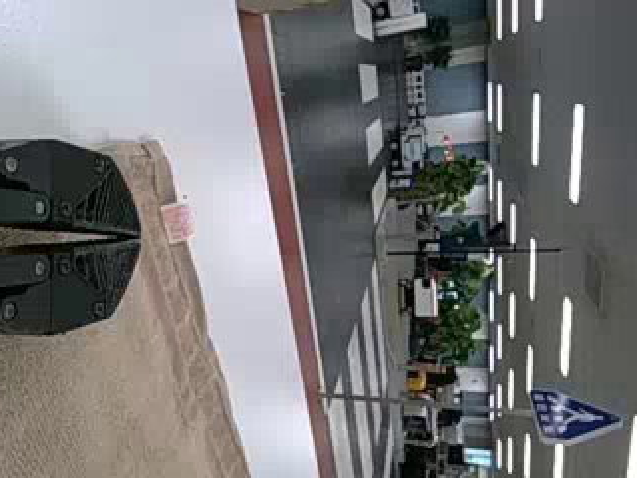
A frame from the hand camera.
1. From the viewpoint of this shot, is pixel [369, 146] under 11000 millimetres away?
Yes
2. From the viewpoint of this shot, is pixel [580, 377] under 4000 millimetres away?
No
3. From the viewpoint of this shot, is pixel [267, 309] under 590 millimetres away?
Yes
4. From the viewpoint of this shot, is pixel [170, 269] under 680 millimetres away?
Yes
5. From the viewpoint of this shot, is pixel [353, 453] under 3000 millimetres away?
No
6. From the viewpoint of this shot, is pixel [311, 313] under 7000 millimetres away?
Yes
